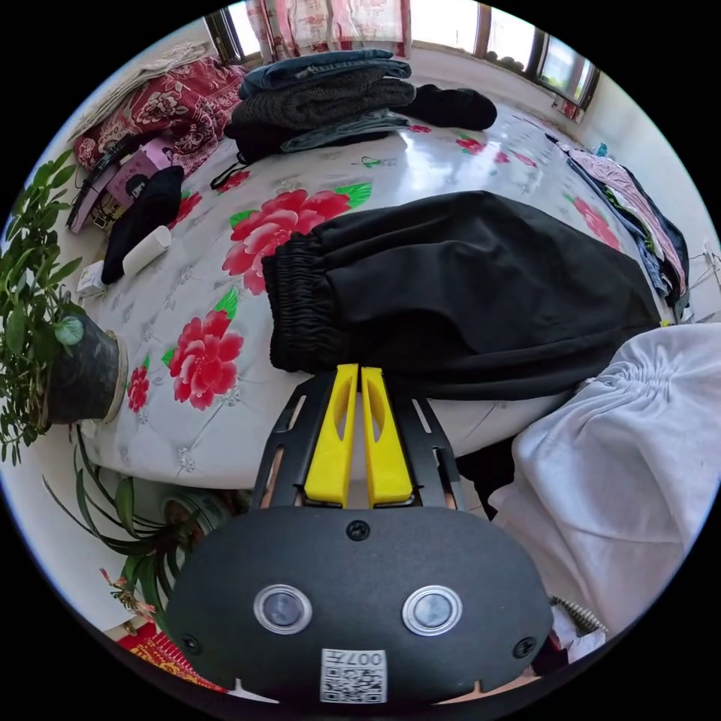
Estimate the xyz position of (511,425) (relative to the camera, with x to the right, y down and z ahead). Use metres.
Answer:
(0.190, 0.075, 0.223)

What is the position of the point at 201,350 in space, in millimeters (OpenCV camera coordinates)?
(-239, -23, 261)

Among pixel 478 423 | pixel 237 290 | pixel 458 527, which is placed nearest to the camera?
pixel 458 527

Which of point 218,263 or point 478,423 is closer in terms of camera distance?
point 478,423

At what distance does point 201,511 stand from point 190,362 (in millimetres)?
710

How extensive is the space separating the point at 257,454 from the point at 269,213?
0.388 m

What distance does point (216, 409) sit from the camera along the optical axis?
0.779 ft

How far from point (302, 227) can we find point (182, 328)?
25.9 centimetres

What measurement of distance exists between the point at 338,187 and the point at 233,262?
0.230m

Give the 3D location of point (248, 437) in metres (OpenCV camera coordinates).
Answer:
(-0.139, 0.087, 0.229)

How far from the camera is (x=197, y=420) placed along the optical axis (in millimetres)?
236

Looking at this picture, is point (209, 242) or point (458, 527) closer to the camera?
point (458, 527)

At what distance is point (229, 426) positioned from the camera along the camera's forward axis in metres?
0.232

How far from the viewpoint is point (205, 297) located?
27.9cm

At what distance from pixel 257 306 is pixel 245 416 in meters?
0.149

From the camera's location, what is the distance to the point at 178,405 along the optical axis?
0.797ft

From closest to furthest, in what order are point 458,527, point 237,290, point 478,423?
point 458,527, point 478,423, point 237,290

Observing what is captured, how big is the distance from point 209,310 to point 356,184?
33.7cm

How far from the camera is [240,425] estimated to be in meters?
0.232

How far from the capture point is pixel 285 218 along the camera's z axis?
11.56 inches

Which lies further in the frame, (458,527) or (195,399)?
(195,399)

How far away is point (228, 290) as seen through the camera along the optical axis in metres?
0.276

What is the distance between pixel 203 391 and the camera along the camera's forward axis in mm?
245
